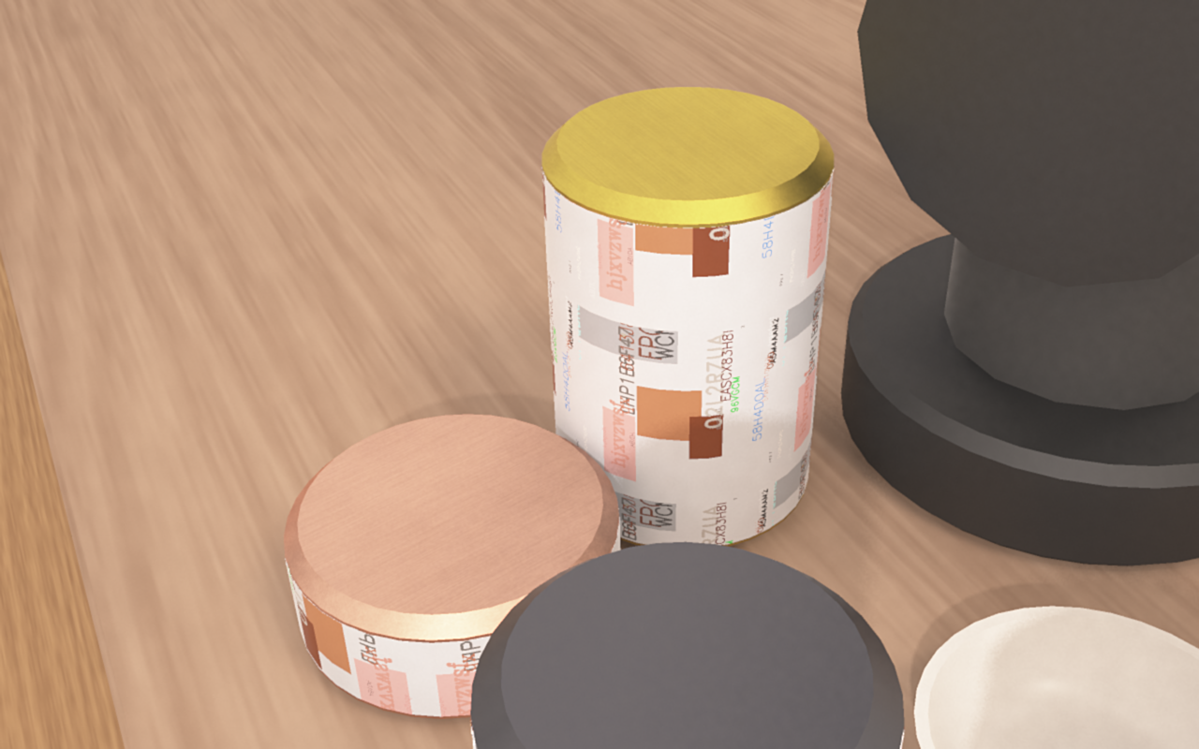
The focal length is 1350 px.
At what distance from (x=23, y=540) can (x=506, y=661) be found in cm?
142.1

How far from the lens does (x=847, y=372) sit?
16.14 inches

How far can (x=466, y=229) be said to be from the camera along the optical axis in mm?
531

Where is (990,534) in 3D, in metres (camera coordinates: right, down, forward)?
(0.107, 0.044, 0.370)

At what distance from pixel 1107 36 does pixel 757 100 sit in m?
0.093

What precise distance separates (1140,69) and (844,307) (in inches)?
7.49

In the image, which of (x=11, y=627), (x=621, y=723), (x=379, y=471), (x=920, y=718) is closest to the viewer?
(x=621, y=723)

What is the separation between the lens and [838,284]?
491 mm

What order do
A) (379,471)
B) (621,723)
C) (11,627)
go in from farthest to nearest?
(11,627) → (379,471) → (621,723)

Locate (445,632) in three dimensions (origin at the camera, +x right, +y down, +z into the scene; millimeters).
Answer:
(-35, 59, 309)

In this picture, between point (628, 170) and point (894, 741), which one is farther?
point (628, 170)

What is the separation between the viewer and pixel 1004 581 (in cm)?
36.4

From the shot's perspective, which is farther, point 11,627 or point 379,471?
point 11,627

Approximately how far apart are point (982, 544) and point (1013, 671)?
57 millimetres

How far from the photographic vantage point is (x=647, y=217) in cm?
31.4

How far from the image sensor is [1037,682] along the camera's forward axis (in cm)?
32.5

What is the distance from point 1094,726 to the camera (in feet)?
1.043

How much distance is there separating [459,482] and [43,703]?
3.492 ft

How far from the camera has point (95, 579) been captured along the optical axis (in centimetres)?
37.3

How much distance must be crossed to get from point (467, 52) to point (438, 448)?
371 mm

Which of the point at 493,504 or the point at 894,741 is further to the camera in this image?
the point at 493,504

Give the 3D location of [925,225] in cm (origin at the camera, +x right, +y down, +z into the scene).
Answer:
(12.7, -5.8, 52.5)

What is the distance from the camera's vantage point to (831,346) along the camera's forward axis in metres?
0.458
